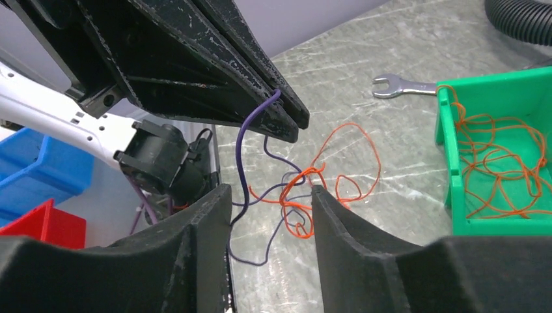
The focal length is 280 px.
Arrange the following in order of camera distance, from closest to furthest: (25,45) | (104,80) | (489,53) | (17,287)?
1. (17,287)
2. (104,80)
3. (489,53)
4. (25,45)

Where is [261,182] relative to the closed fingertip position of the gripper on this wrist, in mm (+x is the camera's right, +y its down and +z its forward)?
(-26, 25, 301)

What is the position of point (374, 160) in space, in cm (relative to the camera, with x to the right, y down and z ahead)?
(13.3, 0.7, 40.2)

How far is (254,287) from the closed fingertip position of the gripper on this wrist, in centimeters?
27.0

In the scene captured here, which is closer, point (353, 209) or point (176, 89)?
point (176, 89)

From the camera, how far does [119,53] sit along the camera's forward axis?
116mm

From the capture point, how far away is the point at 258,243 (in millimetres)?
399

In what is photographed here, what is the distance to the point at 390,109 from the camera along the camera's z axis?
436mm

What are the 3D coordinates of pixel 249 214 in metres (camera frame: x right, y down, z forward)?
(-0.048, 0.090, 0.429)

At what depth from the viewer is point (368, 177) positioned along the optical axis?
392 millimetres

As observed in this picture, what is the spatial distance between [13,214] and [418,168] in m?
0.77

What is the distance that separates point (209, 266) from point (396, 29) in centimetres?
55.6

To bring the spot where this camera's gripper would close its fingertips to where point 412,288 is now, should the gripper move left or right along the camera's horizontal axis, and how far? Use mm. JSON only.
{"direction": "right", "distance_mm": 25}

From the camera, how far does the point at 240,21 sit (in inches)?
4.54

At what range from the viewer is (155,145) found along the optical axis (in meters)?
0.37

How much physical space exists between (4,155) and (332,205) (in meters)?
0.79

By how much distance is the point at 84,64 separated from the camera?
0.12 metres

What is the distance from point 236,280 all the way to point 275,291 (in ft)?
0.19

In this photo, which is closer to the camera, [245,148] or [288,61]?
[245,148]

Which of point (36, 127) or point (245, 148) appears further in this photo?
point (245, 148)

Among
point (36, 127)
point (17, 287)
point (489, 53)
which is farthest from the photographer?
point (489, 53)

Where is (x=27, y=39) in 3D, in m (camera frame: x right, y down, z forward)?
(-0.480, -0.219, 0.530)

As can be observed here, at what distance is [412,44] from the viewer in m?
0.49

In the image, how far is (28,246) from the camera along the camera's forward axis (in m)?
0.03

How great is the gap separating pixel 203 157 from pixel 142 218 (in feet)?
0.49

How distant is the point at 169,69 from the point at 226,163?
0.38 meters

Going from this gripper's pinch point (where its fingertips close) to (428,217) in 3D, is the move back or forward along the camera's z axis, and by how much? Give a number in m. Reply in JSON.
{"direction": "forward", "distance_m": 0.189}
